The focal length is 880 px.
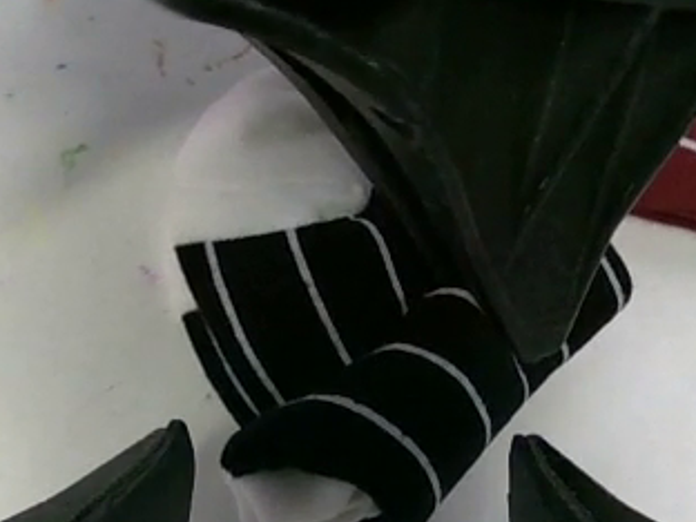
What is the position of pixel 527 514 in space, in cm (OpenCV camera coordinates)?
(2.7, 3.9, 12.9)

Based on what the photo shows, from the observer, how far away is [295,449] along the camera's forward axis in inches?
6.30

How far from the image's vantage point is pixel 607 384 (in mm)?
218

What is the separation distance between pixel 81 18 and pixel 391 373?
108 mm

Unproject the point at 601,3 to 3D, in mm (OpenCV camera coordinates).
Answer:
(37, -38, 130)

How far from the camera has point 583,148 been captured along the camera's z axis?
0.148 m

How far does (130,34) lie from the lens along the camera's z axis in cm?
20.6

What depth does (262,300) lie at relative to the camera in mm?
183

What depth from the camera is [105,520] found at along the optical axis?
10.3 cm

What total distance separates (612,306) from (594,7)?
0.301ft

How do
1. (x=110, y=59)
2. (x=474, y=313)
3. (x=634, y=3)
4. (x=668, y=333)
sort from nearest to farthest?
(x=634, y=3) < (x=474, y=313) < (x=110, y=59) < (x=668, y=333)

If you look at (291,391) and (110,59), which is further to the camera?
(110,59)

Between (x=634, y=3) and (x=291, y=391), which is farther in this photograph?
(x=291, y=391)

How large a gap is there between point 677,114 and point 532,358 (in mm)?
55

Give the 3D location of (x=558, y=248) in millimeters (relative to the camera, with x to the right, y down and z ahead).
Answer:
(39, -2, 160)

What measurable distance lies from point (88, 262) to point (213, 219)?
0.028 meters

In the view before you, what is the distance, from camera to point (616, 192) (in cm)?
15.8

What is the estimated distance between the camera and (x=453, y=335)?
0.173 meters

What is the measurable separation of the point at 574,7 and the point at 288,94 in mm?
92

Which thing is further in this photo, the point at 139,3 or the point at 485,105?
the point at 139,3

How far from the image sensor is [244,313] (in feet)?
0.597

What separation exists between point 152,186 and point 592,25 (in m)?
0.105

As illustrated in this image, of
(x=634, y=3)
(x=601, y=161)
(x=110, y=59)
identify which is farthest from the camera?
(x=110, y=59)
